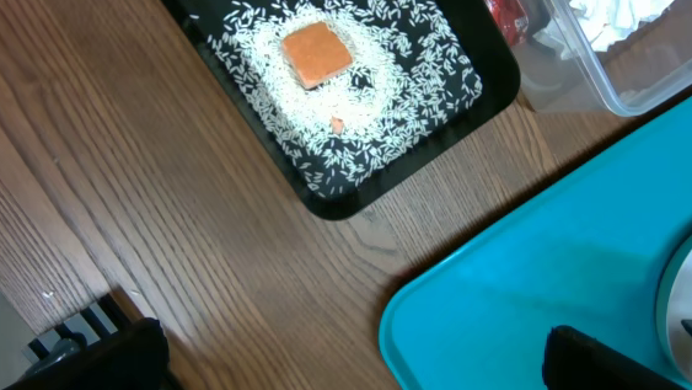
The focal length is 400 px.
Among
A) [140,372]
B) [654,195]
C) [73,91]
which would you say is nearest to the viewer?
[140,372]

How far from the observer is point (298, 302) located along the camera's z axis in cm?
32.5

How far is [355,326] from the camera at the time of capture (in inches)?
13.15

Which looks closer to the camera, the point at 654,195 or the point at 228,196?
the point at 228,196

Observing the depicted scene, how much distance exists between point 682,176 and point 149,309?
485 millimetres

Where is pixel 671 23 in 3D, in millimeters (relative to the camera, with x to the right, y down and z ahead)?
(291, -152, 346)

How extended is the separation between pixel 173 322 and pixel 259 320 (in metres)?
0.065

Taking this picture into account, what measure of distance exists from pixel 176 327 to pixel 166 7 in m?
0.236

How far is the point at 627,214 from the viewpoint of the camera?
1.184ft

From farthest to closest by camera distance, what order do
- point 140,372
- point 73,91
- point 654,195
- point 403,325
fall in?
point 654,195 > point 403,325 > point 73,91 > point 140,372

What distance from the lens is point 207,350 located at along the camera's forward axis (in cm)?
31.7

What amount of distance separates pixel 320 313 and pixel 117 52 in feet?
0.812

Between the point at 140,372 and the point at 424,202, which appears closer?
the point at 140,372

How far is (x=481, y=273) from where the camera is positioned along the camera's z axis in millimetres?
346

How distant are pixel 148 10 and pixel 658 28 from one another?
0.428m

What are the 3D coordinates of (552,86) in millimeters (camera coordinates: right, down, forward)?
(158, -83, 301)

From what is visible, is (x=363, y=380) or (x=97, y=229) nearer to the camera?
(x=97, y=229)

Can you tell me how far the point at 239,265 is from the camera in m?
0.315

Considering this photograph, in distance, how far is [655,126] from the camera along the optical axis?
1.148 ft

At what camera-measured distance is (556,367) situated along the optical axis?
89mm

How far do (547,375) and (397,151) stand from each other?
24.1 centimetres

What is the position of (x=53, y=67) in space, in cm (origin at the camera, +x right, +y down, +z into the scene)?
(-20.5, -8.9, 28.3)

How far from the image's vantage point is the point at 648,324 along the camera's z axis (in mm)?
375
